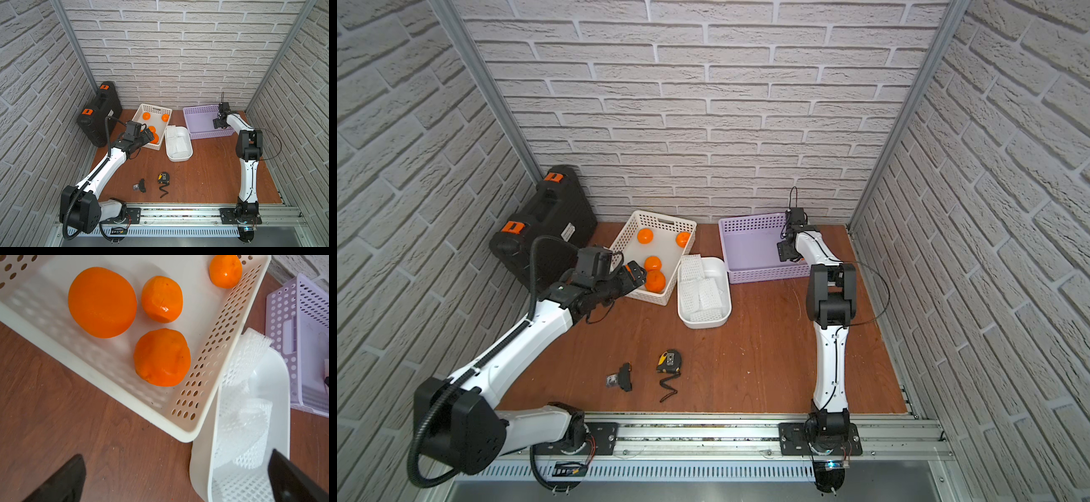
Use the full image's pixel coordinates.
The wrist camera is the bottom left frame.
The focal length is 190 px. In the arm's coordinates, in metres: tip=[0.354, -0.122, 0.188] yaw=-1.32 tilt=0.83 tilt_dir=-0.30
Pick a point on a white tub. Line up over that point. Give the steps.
White tub: pixel (276, 382)
Going straight down, the gripper lands at: (112, 420)
Gap right in the image: about 0.278 m
Gap up in the image: about 0.051 m
Image right, in the arm's axes = (cos(yaw), sin(yaw)) = (cos(-1.32), sin(-1.32)) = (0.248, -0.969)
Image up, in the arm's axes = (-sin(yaw), cos(yaw)) = (0.969, 0.248)
Move = gap right * image right + gap up * image up = 0.278 * (0.248, -0.969) + 0.051 * (0.969, 0.248) = (0.118, -0.257) m
Target = tip + move = (0.354, -0.122) + (0.118, -0.257) = (0.472, -0.379) m
Length of the move = sqrt(0.118^2 + (-0.257)^2) = 0.283 m
Lined up to begin with (within 0.02 m)? 0.283 >= 0.02, so no
